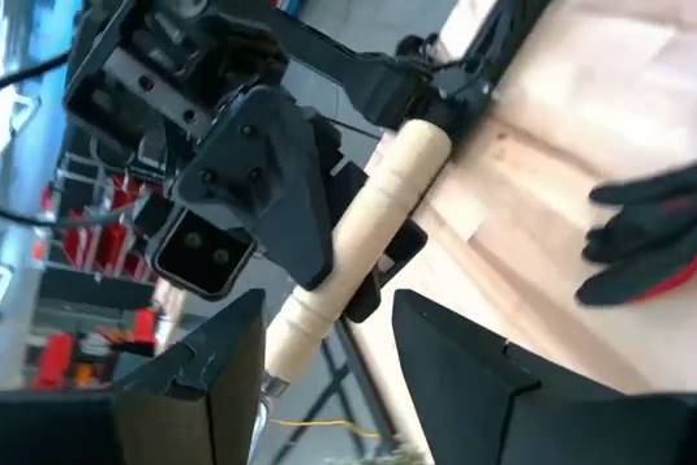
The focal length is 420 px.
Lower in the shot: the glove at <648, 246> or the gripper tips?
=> The gripper tips.
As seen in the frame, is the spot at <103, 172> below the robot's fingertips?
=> No.
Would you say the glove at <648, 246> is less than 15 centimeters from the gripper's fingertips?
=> No.
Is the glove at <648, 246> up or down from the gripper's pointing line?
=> Down.
